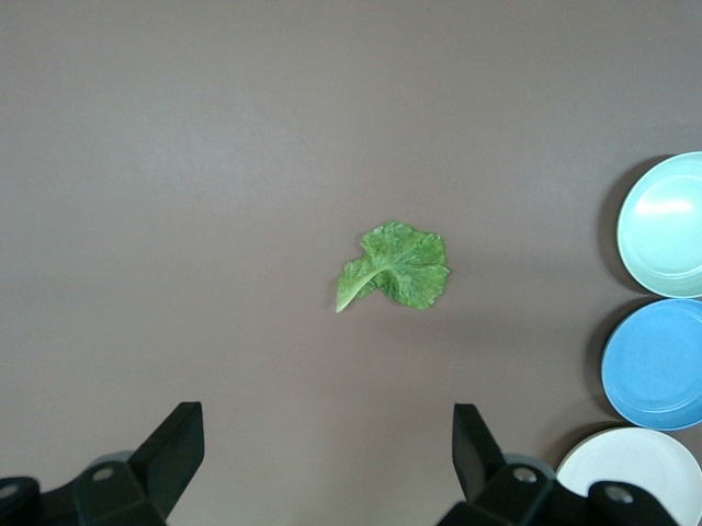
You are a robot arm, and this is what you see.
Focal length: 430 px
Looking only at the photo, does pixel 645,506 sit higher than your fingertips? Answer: No
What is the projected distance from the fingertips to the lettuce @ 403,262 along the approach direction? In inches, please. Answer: 16.9 in
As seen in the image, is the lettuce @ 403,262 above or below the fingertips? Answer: Above
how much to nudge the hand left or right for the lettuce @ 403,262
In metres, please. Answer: Right 0.077 m
